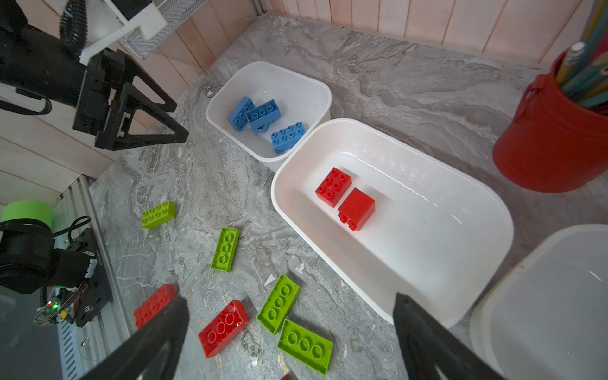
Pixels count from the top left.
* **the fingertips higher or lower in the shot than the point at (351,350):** higher
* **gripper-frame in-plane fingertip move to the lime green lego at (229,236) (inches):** 4 left, then 6 down
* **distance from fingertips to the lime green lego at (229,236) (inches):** 11
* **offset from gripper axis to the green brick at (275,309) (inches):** 1 left, then 7 down
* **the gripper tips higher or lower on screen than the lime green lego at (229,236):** lower
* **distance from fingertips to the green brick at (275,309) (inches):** 9
